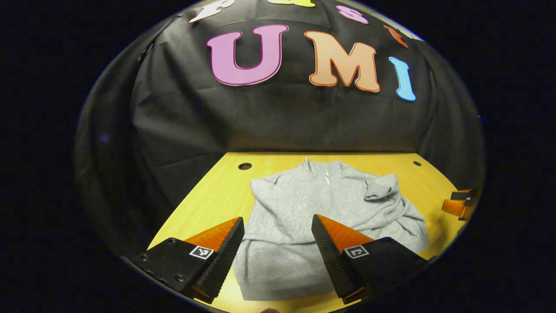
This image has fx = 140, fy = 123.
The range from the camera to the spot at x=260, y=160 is 56.8 centimeters.
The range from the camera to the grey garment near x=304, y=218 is 24.9 centimeters.
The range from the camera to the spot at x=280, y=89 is 47.1 centimeters.
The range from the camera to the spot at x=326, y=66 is 39.9 centimeters.
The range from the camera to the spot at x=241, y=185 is 41.7 centimeters.
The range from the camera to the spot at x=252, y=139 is 59.8 centimeters.
